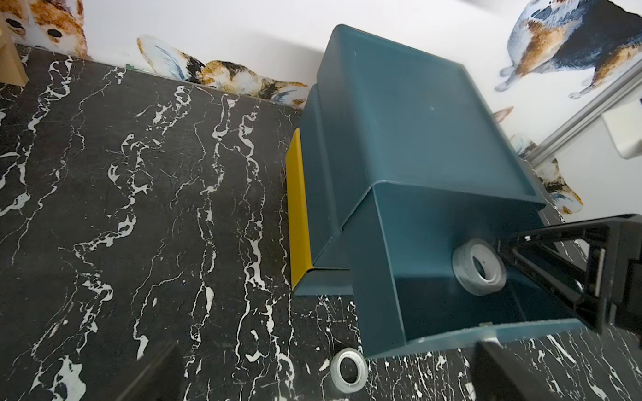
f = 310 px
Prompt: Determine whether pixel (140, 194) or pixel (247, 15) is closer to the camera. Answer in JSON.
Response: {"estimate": "pixel (140, 194)"}

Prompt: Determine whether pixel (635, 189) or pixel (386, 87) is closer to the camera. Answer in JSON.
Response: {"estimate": "pixel (386, 87)"}

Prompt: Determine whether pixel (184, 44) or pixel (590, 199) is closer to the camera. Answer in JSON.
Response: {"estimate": "pixel (184, 44)"}

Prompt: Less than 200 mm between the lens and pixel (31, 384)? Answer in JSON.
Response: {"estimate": false}

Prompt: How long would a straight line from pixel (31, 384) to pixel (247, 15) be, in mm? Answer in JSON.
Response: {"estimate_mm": 479}

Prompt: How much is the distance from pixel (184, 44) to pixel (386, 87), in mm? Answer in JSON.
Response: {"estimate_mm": 376}

